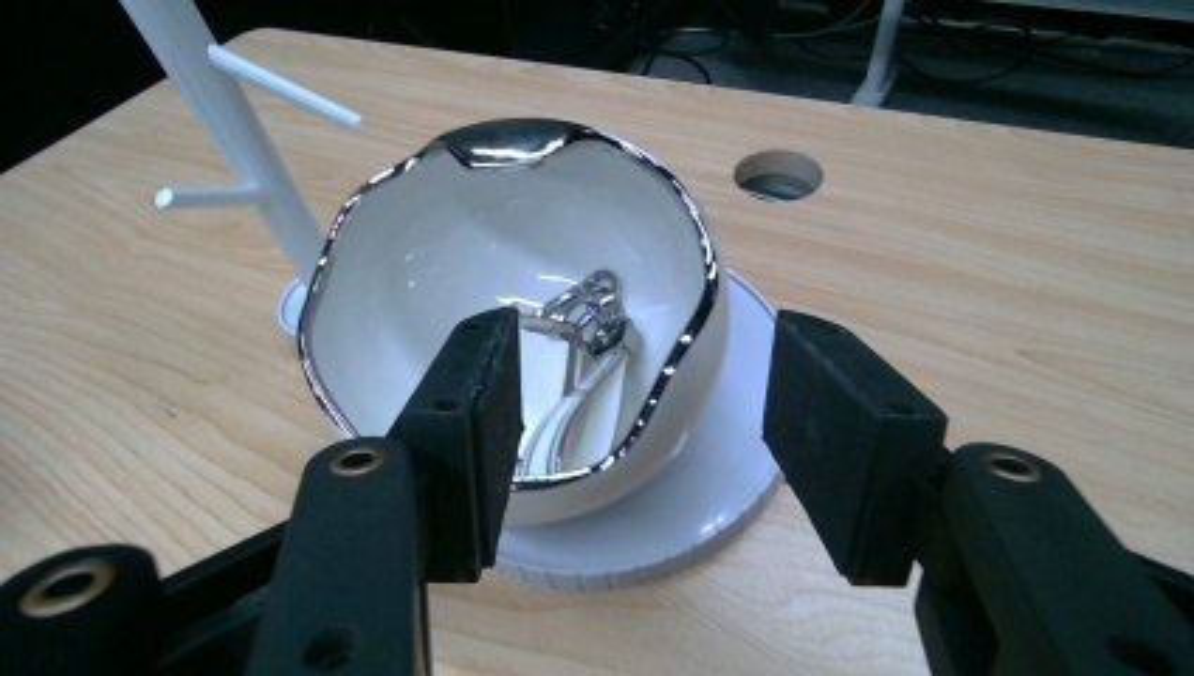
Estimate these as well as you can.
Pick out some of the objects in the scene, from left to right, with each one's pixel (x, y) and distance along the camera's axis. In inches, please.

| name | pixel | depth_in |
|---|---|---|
| white bowl | [519, 212] | 9.5 |
| metal utensil | [589, 316] | 9.5 |
| white round plate | [722, 474] | 8.7 |

